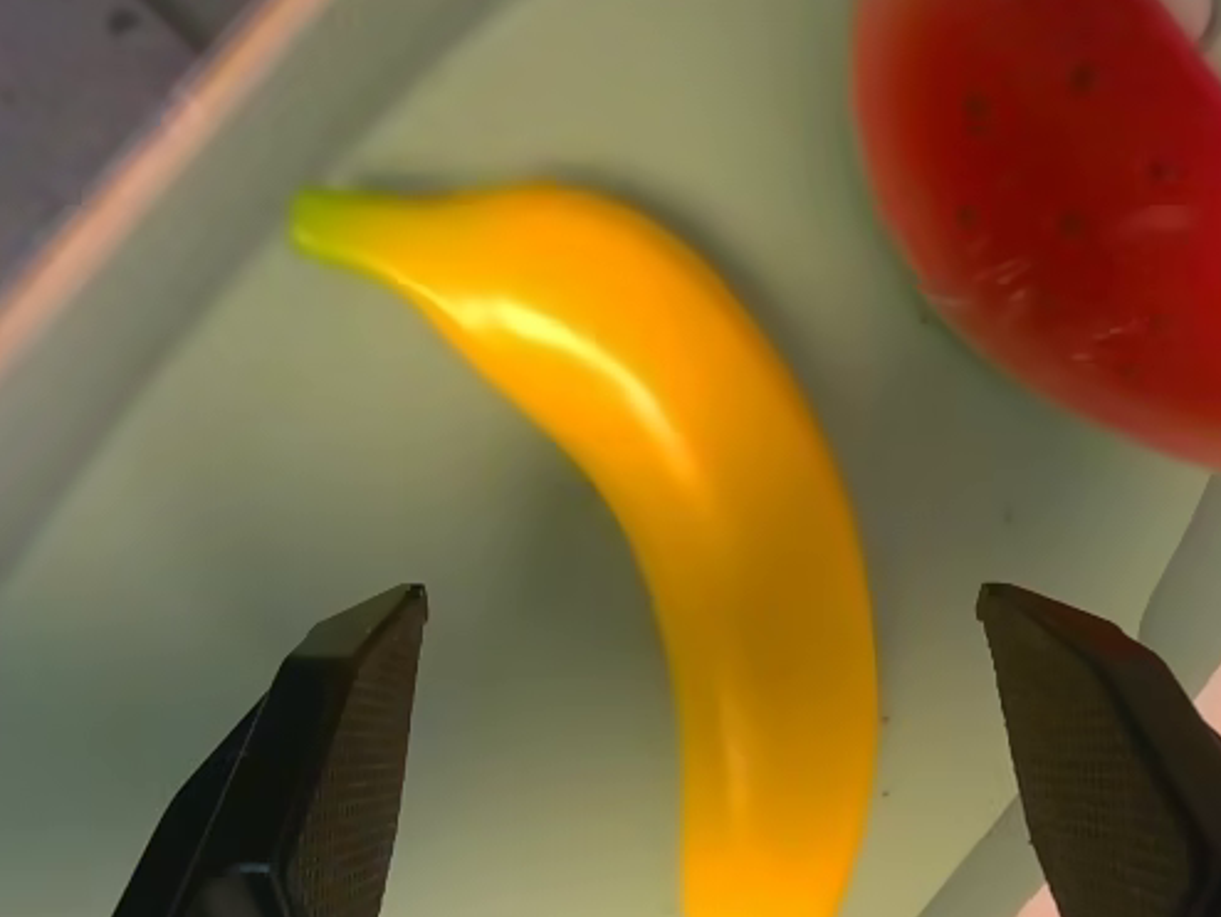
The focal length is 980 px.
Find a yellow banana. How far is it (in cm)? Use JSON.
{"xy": [604, 327], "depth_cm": 15.0}
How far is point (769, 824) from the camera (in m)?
0.18
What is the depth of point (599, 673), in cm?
17.2
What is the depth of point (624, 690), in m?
0.17
